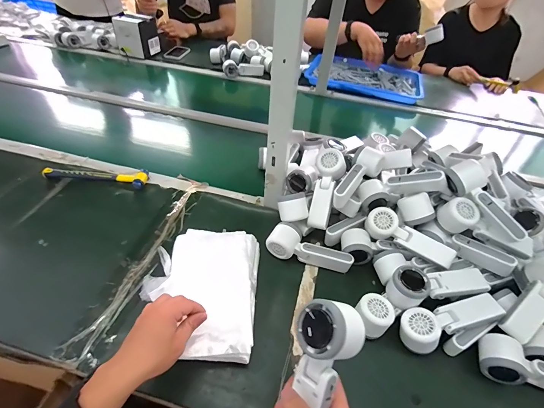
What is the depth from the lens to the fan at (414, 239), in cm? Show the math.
Edge pixels: (366, 217), (456, 255)
Actual size across the line of sight ≈ 18.6 cm
Apparent size = √((456 - 366)² + (255 - 217)²) = 98 px
Focal length ≈ 300 px
Distance from the camera = focal length × actual size / apparent size = 300 × 18.6 / 98 = 56.9 cm
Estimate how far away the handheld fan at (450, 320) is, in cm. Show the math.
Edge pixels: (399, 335), (505, 312)
Actual size across the line of sight ≈ 18.0 cm
Apparent size = √((505 - 399)² + (335 - 312)²) = 108 px
Distance from the camera = focal length × actual size / apparent size = 300 × 18.0 / 108 = 50.0 cm
